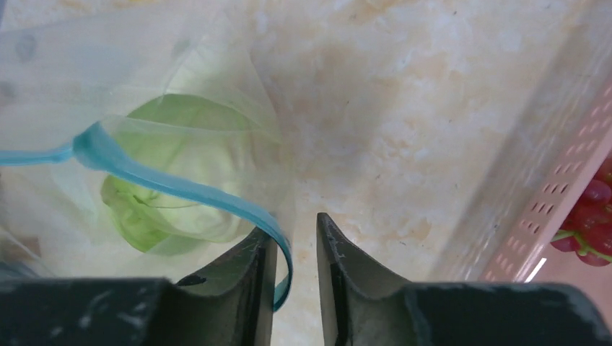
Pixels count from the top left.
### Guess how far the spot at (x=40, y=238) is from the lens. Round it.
17 in

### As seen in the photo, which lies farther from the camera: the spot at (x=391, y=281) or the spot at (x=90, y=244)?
The spot at (x=90, y=244)

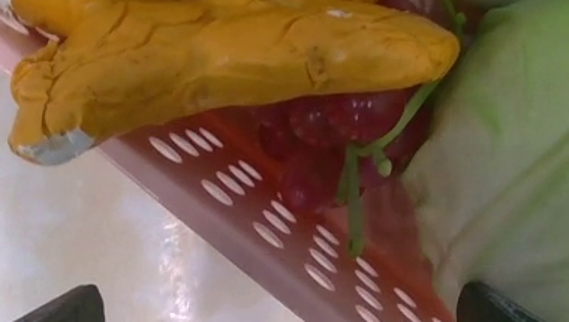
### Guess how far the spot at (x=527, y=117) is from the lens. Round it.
5 in

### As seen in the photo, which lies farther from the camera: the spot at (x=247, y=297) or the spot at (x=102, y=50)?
The spot at (x=247, y=297)

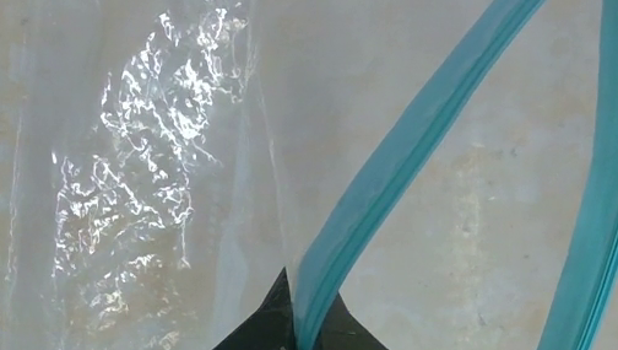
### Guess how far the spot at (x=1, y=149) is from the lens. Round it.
10 in

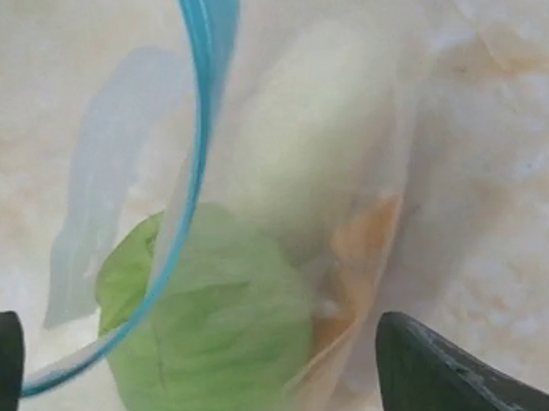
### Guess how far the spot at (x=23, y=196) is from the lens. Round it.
18 in

